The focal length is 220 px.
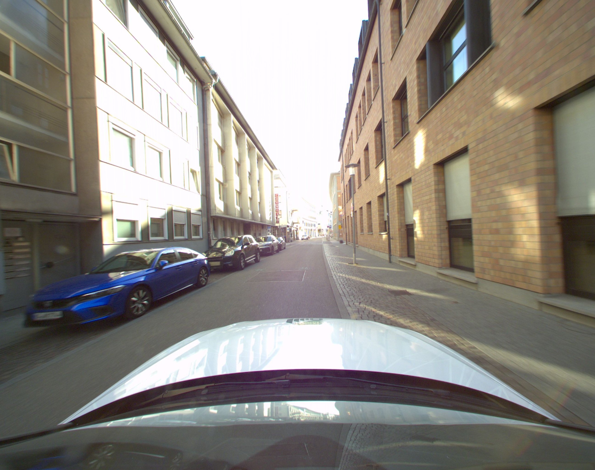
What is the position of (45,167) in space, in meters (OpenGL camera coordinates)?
(-8.44, 2.15, -7.35)

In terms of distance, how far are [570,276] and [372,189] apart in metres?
10.7

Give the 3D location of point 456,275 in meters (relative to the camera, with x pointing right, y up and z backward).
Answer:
(4.10, -1.08, -5.91)

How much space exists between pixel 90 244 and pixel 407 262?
37.4 feet

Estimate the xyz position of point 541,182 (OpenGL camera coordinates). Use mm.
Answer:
(4162, 884, -3870)

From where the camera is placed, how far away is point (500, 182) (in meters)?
4.51

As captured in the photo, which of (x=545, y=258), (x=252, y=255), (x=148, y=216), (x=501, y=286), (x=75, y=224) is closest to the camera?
(x=545, y=258)

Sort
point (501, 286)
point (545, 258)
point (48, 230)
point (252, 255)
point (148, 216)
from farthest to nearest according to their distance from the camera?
point (252, 255) → point (148, 216) → point (48, 230) → point (501, 286) → point (545, 258)

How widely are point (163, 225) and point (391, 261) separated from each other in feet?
35.4

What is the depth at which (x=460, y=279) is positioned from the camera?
585 cm

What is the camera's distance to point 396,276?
750cm

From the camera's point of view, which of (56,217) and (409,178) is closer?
(56,217)

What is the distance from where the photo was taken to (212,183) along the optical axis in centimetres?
1465

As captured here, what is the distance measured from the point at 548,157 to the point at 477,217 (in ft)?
5.23

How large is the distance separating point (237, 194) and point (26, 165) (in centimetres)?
1389

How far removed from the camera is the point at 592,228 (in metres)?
3.36

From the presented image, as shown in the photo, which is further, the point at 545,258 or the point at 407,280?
the point at 407,280

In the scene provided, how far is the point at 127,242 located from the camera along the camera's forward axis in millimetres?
8210

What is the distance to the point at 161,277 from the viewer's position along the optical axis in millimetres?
5400

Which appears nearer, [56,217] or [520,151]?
[520,151]

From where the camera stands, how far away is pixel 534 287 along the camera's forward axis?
3943mm

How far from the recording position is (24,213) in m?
5.30

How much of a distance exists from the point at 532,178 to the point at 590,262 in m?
1.58
